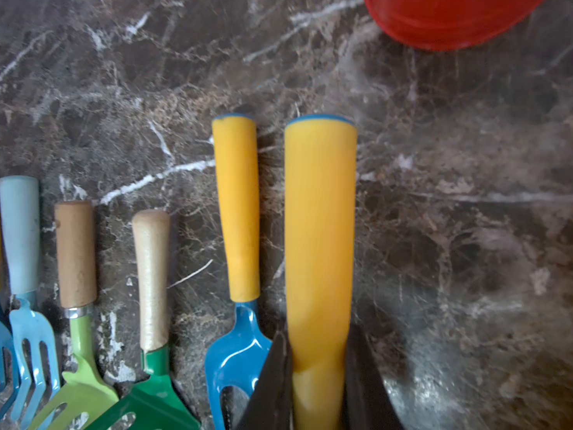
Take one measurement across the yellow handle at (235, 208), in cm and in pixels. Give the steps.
Real size ≈ 2.3 cm
Endpoints: (219, 210), (258, 207)
Size in pixels = sqrt((258 - 219)^2 + (210 - 207)^2) = 39 px
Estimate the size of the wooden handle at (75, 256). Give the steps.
Real size ≈ 7.9 cm
Endpoints: (73, 201), (78, 306)
Size in pixels = sqrt((78 - 73)^2 + (306 - 201)^2) = 105 px
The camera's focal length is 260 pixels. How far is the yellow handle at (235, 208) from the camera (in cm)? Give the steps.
Depth = focal length * real size / size in pixels = 260 * 2.3 / 39 = 15.3 cm
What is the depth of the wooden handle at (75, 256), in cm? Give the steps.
Depth = focal length * real size / size in pixels = 260 * 7.9 / 105 = 19.6 cm
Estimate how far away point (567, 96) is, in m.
0.112
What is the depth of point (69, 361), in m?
0.244
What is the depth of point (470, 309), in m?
0.126
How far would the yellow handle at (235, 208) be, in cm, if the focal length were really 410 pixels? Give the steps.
Depth = focal length * real size / size in pixels = 410 * 2.3 / 39 = 24.2 cm
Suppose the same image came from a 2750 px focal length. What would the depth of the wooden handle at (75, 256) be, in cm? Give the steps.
Depth = focal length * real size / size in pixels = 2750 * 7.9 / 105 = 206.9 cm
